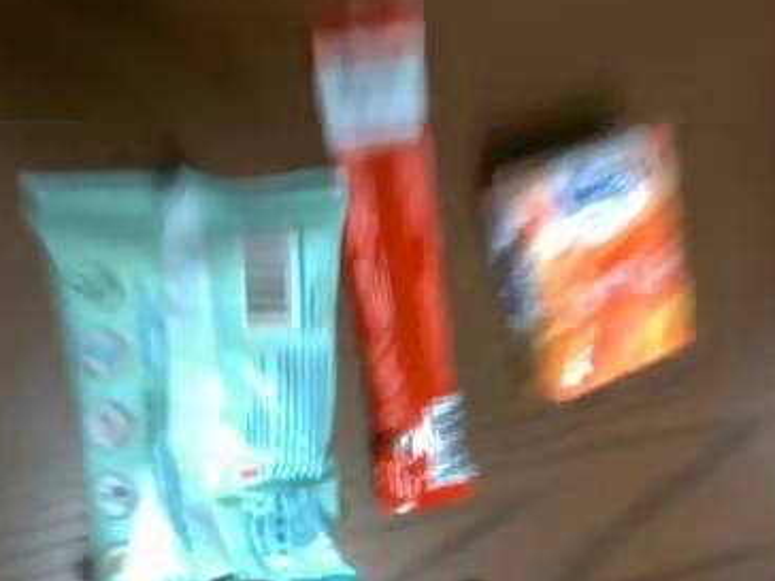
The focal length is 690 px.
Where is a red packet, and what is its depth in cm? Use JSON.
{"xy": [371, 39], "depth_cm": 20.6}
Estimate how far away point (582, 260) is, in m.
0.214
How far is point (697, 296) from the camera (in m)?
0.268
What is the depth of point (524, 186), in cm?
20.7
